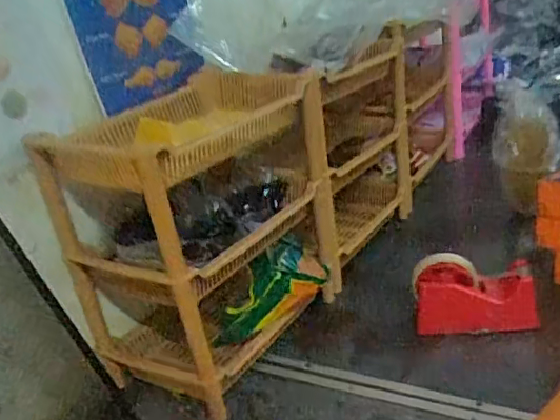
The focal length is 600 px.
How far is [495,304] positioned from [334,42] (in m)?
0.532

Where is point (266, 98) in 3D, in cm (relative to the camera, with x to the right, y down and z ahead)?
(-1.6, -15.8, 86.7)

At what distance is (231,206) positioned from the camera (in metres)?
0.823

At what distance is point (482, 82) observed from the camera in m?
1.452

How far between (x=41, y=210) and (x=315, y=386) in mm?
374

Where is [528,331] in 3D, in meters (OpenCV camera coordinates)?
(0.331, 0.161, 0.754)

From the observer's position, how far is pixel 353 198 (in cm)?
111.1

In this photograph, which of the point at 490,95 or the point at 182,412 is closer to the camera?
the point at 182,412

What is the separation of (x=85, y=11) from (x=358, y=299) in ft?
1.703

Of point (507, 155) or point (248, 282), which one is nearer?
point (248, 282)

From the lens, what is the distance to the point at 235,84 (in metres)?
0.887

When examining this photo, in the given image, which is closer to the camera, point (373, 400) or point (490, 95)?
point (373, 400)

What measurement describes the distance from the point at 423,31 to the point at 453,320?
2.057 ft

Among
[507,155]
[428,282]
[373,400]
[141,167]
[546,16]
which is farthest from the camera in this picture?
[546,16]

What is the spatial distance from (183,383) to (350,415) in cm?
20.5

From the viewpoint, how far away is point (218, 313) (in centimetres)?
83.7

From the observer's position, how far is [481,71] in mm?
1424

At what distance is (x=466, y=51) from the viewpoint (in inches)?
48.51

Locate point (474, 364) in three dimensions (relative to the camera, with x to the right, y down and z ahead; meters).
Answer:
(0.262, 0.209, 0.773)

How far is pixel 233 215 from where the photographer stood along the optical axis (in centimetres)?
81.2

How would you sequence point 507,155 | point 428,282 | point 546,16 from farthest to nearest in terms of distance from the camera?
point 546,16, point 507,155, point 428,282

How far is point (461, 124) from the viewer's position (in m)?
1.453

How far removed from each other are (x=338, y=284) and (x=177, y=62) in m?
0.393
